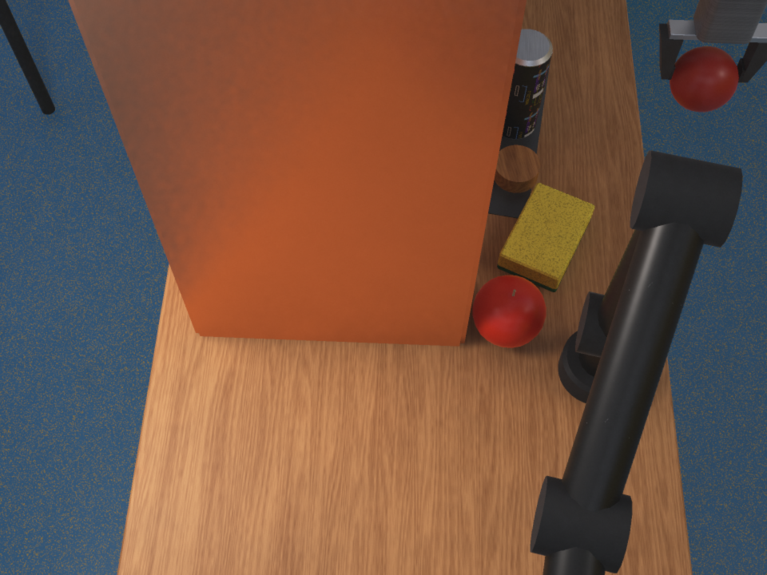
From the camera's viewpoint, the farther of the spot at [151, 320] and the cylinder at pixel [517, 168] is the spot at [151, 320].
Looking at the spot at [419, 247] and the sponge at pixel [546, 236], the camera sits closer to the spot at [419, 247].
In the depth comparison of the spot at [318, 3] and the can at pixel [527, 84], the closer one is the spot at [318, 3].
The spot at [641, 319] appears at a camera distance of 67.9 centimetres.
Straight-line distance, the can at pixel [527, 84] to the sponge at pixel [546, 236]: 16.8 centimetres.
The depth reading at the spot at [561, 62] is 119.1 centimetres.
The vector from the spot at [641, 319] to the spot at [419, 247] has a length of 22.2 centimetres.
